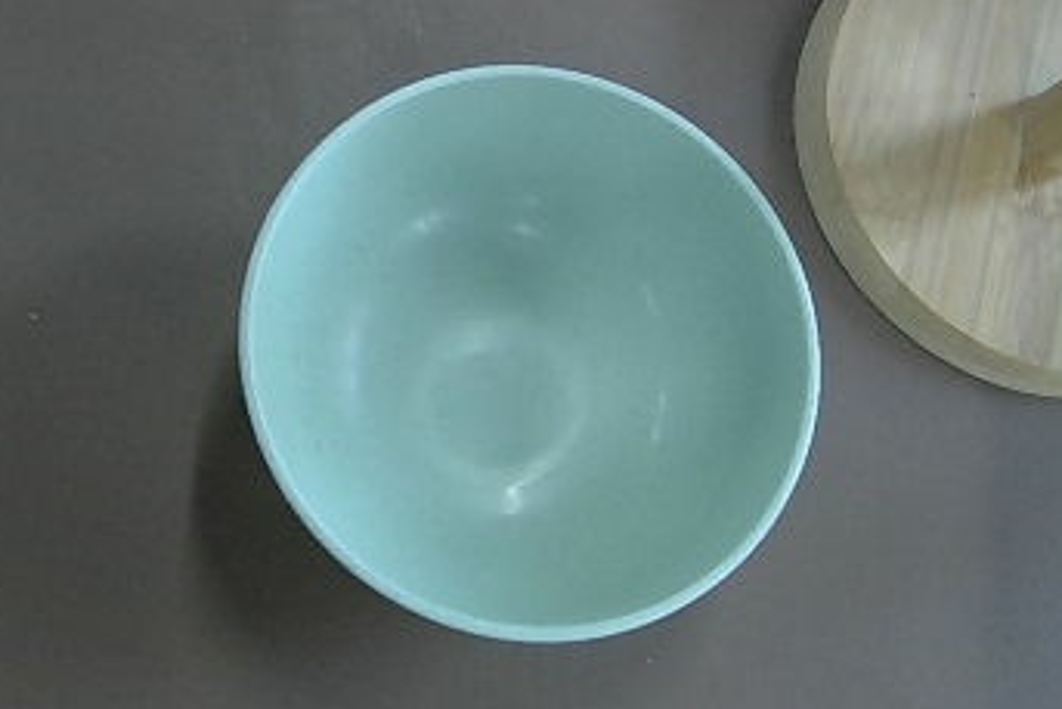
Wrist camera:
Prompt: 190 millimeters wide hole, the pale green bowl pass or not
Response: Yep

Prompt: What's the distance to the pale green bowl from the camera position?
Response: 372 millimeters

